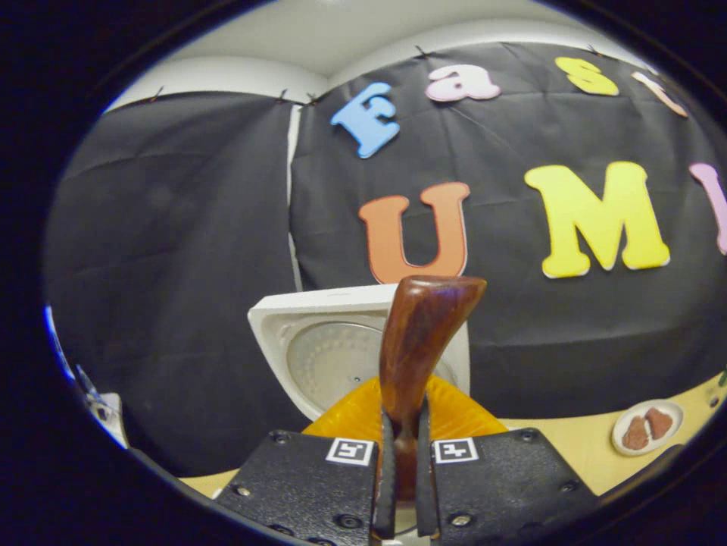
Query: is the wooden spoon near [419, 334] closer than 150 mm to the camera
(yes/no)
Result: Yes
Query: Tell me which of the surface at [581, 224] and the surface at [269, 280] is more distant from the lens.
Result: surface at [269, 280]
Query: Estimate the distance that separates the surface at [581, 224] and the wooden spoon near [419, 334]. Answer in mm. Just the number.
Result: 611
Query: How far off is the surface at [223, 188] from whoever took this picture? Answer in mm. Just the number.
Result: 682
Query: Of the two, the surface at [257, 388] and the surface at [506, 319], which one is farther back?
Result: surface at [257, 388]
Query: Say the depth of the surface at [484, 180]. Answer in mm. Just the number.
Result: 543
Query: does the camera sit more than 300 mm from the surface at [519, 127]
(yes/no)
Result: Yes
